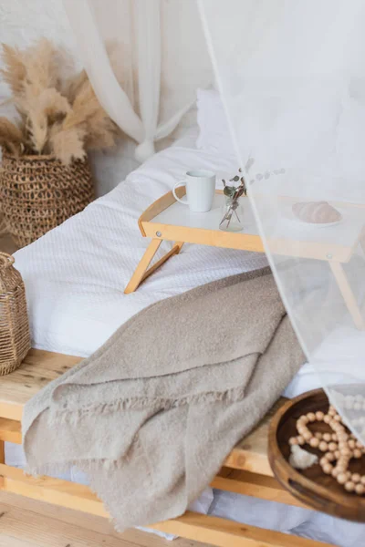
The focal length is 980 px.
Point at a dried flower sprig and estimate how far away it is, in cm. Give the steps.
Location: (234, 196)
Edge pixels: (227, 227), (240, 168)
Span in pixels = √((240 - 227)² + (227 - 168)²) = 60 px
Real span ≈ 15.1 cm
Depth = focal length · real span / span in pixels = 980 · 15.1 / 60 = 246.6 cm
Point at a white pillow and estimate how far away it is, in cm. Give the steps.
Location: (213, 124)
Edge pixels: (204, 89), (220, 154)
Span in pixels = √((220 - 204)² + (154 - 89)²) = 67 px
Real span ≈ 25.5 cm
Depth = focal length · real span / span in pixels = 980 · 25.5 / 67 = 373.0 cm
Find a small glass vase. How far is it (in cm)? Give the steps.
Location: (232, 215)
Edge pixels: (231, 231), (233, 200)
Span in pixels = √((233 - 231)² + (231 - 200)²) = 31 px
Real span ≈ 7.8 cm
Depth = focal length · real span / span in pixels = 980 · 7.8 / 31 = 246.6 cm
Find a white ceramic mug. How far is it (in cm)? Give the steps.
Location: (198, 190)
Edge pixels: (195, 211), (200, 170)
Span in pixels = √((200 - 195)² + (211 - 170)²) = 41 px
Real span ≈ 10.8 cm
Depth = focal length · real span / span in pixels = 980 · 10.8 / 41 = 258.1 cm
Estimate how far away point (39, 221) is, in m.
4.037
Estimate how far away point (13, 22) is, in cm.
423.8
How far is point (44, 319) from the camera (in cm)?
247.8
